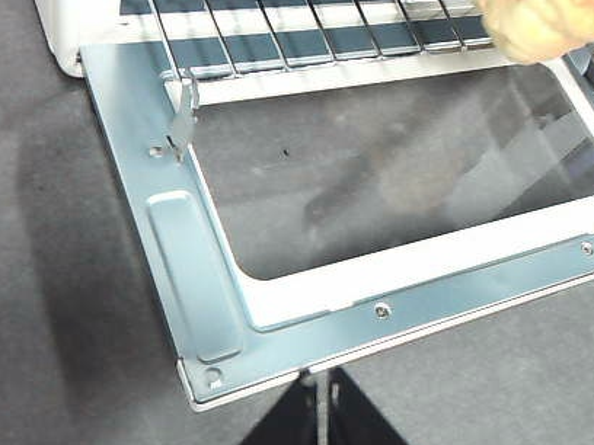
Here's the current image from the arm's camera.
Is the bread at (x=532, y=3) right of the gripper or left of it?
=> right
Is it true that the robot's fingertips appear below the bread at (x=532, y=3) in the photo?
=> yes
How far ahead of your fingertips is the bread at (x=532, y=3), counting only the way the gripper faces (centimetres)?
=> 19.2
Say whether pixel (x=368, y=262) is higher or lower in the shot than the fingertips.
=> higher
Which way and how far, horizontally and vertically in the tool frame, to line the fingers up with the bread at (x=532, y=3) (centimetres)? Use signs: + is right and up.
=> [9.1, 6.3]
